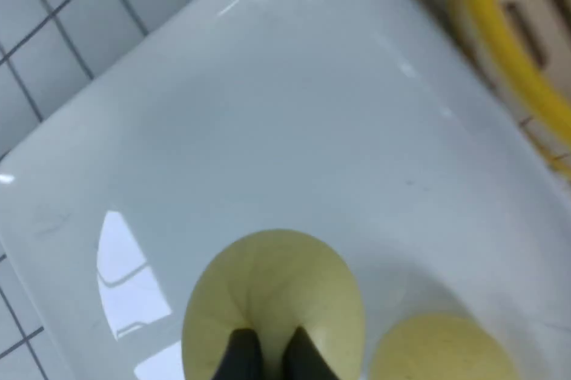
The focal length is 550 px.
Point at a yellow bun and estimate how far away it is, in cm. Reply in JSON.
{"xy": [442, 374], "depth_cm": 20.1}
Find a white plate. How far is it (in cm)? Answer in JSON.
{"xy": [297, 114], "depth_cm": 25.9}
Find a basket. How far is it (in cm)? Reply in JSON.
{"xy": [542, 44], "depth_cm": 20.0}
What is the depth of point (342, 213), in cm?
25.1
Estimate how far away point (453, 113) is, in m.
0.227
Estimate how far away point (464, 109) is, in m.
0.223
